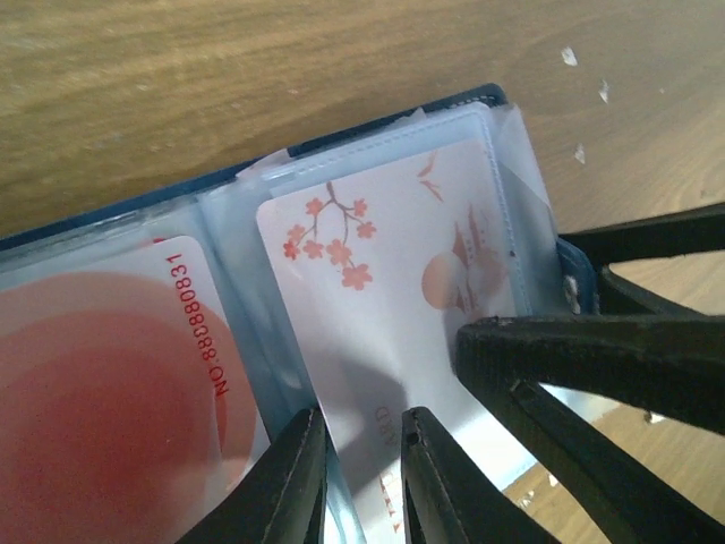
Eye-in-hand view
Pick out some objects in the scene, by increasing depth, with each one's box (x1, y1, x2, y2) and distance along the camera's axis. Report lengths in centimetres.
red and white card: [0, 237, 268, 544], 7.5 cm
white floral card: [257, 139, 528, 543], 9.0 cm

